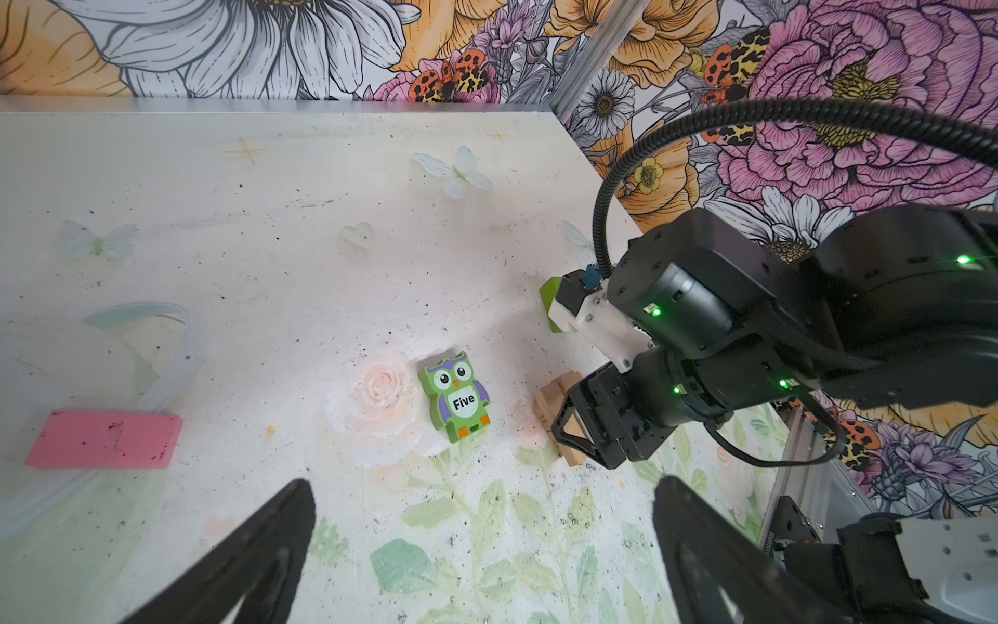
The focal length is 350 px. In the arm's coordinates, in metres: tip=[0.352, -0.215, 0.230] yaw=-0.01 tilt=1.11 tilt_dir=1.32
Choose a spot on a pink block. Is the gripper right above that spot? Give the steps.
Pink block: at (81, 438)
Spot straight below the gripper: (355, 537)
Gap right in the image ≈ -0.168 m
Gap up in the image ≈ 0.044 m
Image right, in the arm's axes = (cos(yaw), sin(yaw)) = (cos(-0.01), sin(-0.01)) = (1.000, -0.010)
Image up, in the arm's axes = (-sin(yaw), cos(yaw)) = (0.010, 1.000)
Move = gap right · image right + gap up · image up = -0.168 · (1.000, -0.010) + 0.044 · (0.010, 1.000) = (-0.168, 0.046) m
Goal = tip + move = (0.352, -0.215) + (-0.168, 0.046) = (0.184, -0.169) m
Length of the move = √((-0.168)² + 0.046²) = 0.174 m
Lined up (within 0.02 m)? 0.174 ≥ 0.02, so no
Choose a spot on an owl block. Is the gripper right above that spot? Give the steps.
Owl block: at (459, 397)
Spot straight below the gripper: (355, 537)
Gap right in the image ≈ 0.070 m
Gap up in the image ≈ 0.102 m
Image right, in the arm's axes = (cos(yaw), sin(yaw)) = (cos(-0.01), sin(-0.01)) = (1.000, -0.010)
Image up, in the arm's axes = (-sin(yaw), cos(yaw)) = (0.010, 1.000)
Move = gap right · image right + gap up · image up = 0.070 · (1.000, -0.010) + 0.102 · (0.010, 1.000) = (0.071, 0.101) m
Goal = tip + move = (0.352, -0.215) + (0.071, 0.101) = (0.423, -0.114) m
Length of the move = √(0.071² + 0.101²) = 0.123 m
Lined up (within 0.02 m)? 0.123 ≥ 0.02, so no
